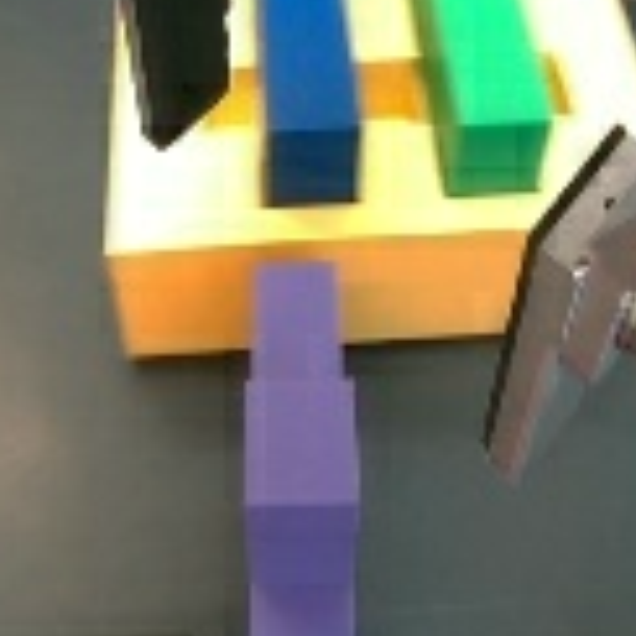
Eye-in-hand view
Query: Is the separation between the spot at x=190, y=289 and the camera under 500 millimetres?
Result: yes
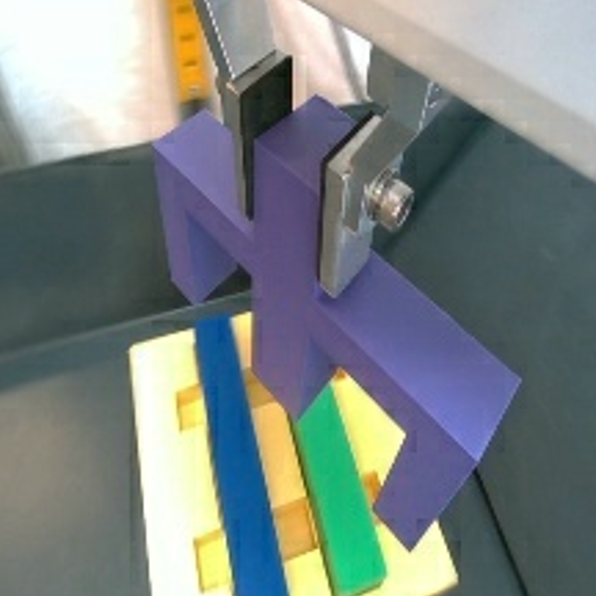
Query: Is the separation between the spot at x=445, y=177 and the camera under 710 millimetres?
Result: yes
